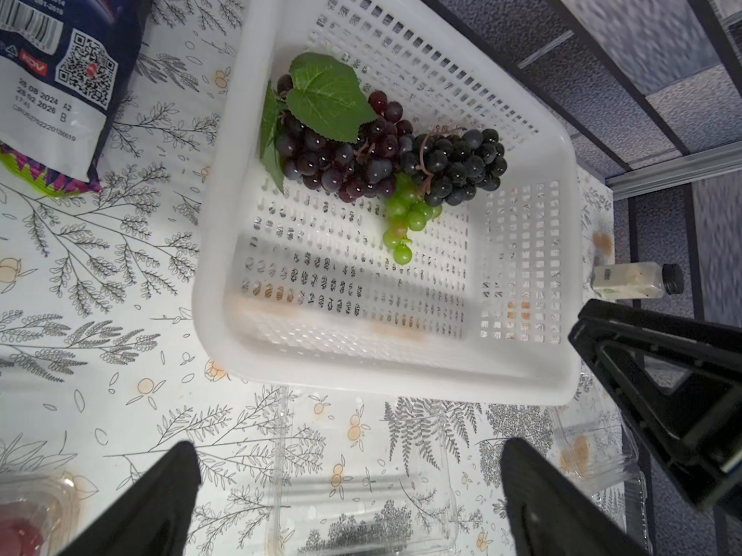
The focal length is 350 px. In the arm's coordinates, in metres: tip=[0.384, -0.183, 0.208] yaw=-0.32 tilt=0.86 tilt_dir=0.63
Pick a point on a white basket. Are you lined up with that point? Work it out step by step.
White basket: at (310, 312)
Where the gripper would land if lowered straight down: (196, 377)
Error right in the picture ≈ 0.087 m
Error up in the picture ≈ 0.045 m
Picture right, in the arm's axes = (cos(yaw), sin(yaw)) = (cos(-0.32), sin(-0.32)) = (0.949, -0.315)
Picture up, in the arm's axes = (-sin(yaw), cos(yaw)) = (0.315, 0.949)
Move = error right × picture right + error up × picture up = 0.087 × (0.949, -0.315) + 0.045 × (0.315, 0.949) = (0.097, 0.015) m
New position = tip + move = (0.384, -0.183) + (0.097, 0.015) = (0.481, -0.168) m
Length of the move = √(0.097² + 0.015²) = 0.098 m
Lined up (within 0.02 m)? 0.098 ≥ 0.02, so no
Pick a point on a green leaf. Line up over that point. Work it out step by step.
Green leaf: at (327, 102)
Where the gripper would land if lowered straight down: (196, 377)
Error right in the picture ≈ 0.065 m
Error up in the picture ≈ 0.188 m
Picture right, in the arm's axes = (cos(yaw), sin(yaw)) = (cos(-0.32), sin(-0.32)) = (0.949, -0.315)
Picture up, in the arm's axes = (-sin(yaw), cos(yaw)) = (0.315, 0.949)
Move = error right × picture right + error up × picture up = 0.065 × (0.949, -0.315) + 0.188 × (0.315, 0.949) = (0.121, 0.158) m
New position = tip + move = (0.384, -0.183) + (0.121, 0.158) = (0.505, -0.025) m
Length of the move = √(0.121² + 0.158²) = 0.199 m
Already lined up (within 0.02 m)? 0.199 ≥ 0.02, so no
